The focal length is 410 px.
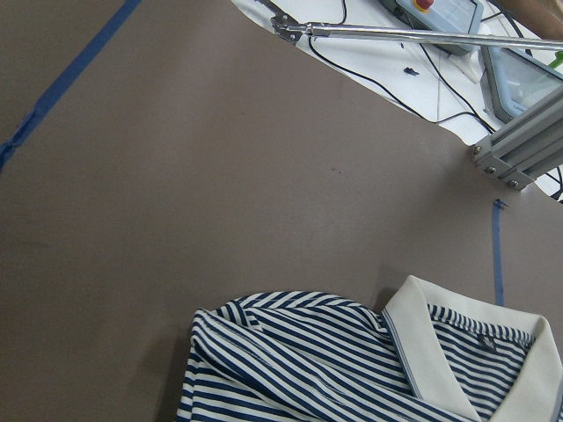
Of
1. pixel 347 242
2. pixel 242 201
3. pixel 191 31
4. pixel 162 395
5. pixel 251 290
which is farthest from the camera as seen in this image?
pixel 191 31

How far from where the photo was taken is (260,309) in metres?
0.267

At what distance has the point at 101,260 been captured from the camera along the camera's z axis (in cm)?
24.3

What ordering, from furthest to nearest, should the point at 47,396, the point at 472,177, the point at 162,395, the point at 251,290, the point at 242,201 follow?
1. the point at 472,177
2. the point at 242,201
3. the point at 251,290
4. the point at 162,395
5. the point at 47,396

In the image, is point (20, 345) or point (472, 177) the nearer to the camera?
point (20, 345)

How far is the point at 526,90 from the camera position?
0.783 metres

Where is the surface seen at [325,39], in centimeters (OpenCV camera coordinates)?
(6.5, -26.4, 62.0)

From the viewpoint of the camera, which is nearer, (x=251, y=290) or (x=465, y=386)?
(x=251, y=290)

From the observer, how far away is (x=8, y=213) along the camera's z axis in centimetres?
23.2

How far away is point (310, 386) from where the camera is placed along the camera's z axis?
9.74 inches

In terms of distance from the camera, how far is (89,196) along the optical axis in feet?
0.841

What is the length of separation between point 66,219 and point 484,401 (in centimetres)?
32.4

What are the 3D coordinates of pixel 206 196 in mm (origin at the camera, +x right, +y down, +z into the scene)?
(-54, -12, 292)

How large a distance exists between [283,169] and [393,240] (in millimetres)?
113

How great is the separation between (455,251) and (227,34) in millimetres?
289

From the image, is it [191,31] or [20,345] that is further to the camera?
[191,31]

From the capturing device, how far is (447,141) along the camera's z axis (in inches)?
17.53

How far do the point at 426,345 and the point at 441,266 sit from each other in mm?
87

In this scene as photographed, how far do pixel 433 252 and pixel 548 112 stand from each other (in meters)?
0.170

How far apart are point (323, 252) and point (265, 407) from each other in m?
0.121

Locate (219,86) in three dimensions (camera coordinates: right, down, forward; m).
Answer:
(-0.052, -0.106, 0.343)

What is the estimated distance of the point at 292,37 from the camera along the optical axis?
0.559 meters

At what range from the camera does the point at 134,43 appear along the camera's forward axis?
325 millimetres
